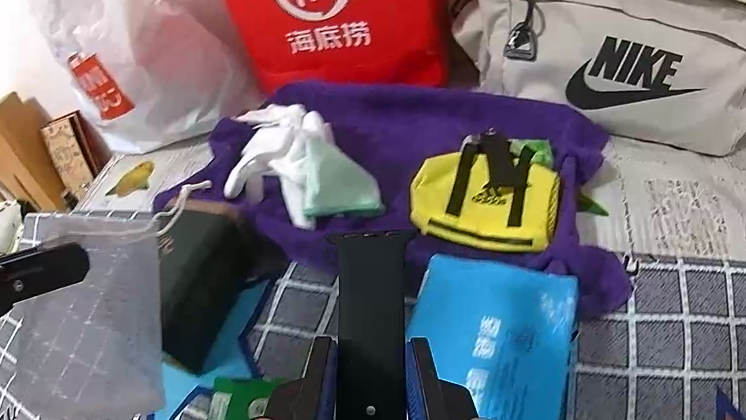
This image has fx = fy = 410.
### how wide the small yellow bag is?
[A] 55 mm [B] 111 mm
[B] 111 mm

### Tell me the distance from the camera to the soft beige Nike pouch.
[A] 573 mm [B] 292 mm [C] 409 mm [D] 209 mm
[B] 292 mm

### Need the farther of the blue tissue pack and the fuzzy purple towel from the camera.
[A] the blue tissue pack [B] the fuzzy purple towel
[B] the fuzzy purple towel

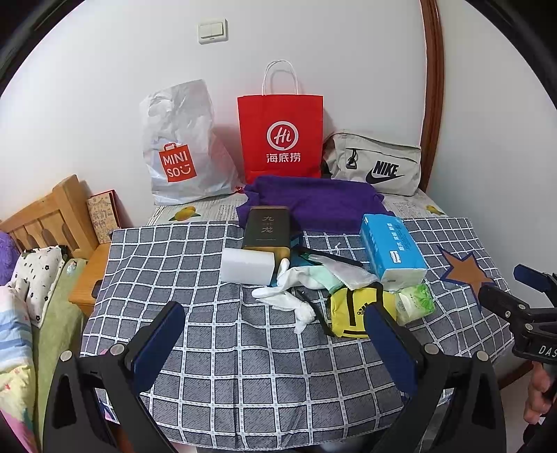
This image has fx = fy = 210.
### Tell me the distance from the camera to the blue tissue box.
[A] 542 mm [B] 322 mm
[B] 322 mm

### Need the farther of the white block and the checked cloth from the camera.
[A] the white block [B] the checked cloth
[A] the white block

